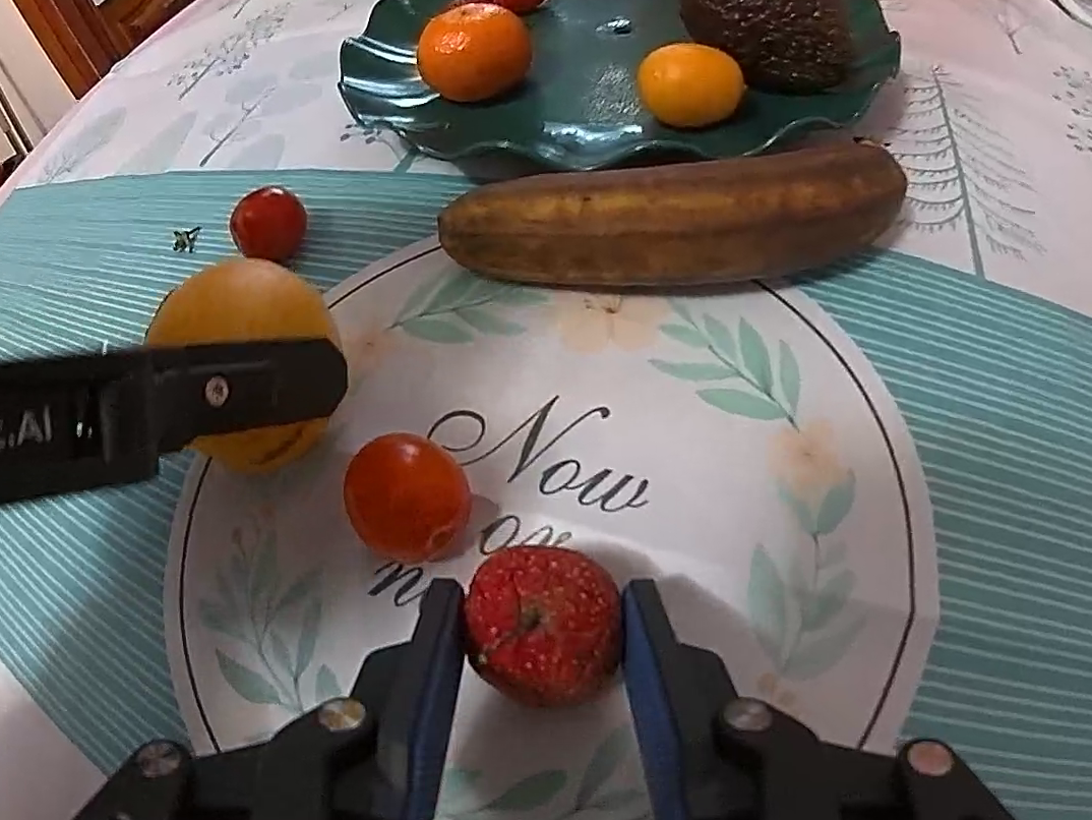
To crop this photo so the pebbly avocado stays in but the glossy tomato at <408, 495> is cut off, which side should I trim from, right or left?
Left
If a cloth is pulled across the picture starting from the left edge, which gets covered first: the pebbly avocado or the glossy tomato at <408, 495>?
The glossy tomato
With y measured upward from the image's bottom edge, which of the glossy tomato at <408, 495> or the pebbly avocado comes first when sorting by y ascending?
The glossy tomato
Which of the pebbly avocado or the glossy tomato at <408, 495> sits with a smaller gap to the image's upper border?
The pebbly avocado
